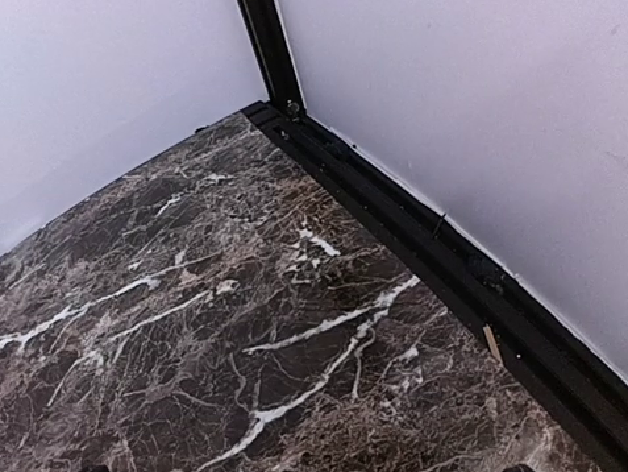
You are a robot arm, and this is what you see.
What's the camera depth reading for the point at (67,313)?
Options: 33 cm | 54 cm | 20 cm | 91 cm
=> 33 cm
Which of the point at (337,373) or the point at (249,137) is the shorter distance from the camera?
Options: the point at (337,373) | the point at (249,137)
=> the point at (337,373)
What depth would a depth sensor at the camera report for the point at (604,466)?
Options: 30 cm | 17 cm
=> 17 cm
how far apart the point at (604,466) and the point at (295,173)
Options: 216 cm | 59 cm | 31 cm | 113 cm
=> 31 cm
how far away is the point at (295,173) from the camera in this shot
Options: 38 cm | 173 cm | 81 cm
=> 38 cm
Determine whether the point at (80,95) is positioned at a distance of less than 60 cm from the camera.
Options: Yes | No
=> Yes
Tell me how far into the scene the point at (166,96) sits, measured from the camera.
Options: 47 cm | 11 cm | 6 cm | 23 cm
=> 47 cm
